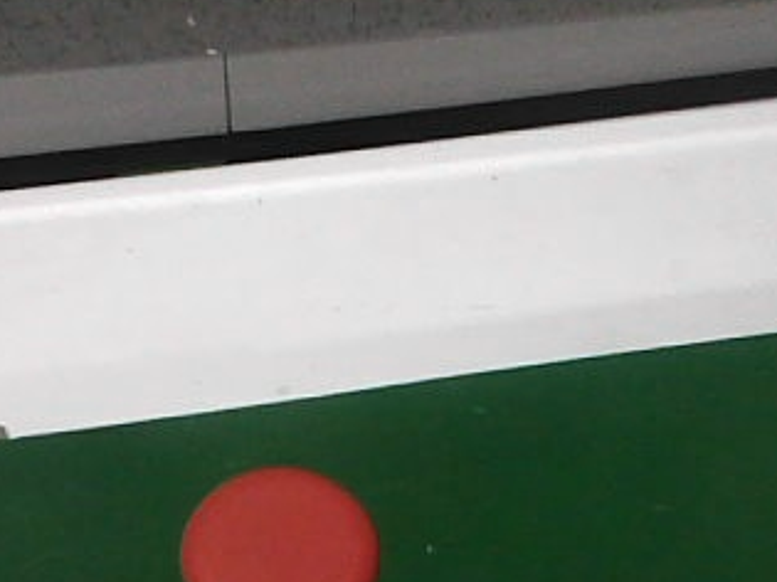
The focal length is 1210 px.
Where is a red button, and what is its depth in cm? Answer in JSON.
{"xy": [282, 541], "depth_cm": 22.5}
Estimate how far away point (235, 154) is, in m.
0.491
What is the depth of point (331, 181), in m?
0.485
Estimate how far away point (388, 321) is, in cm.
44.6
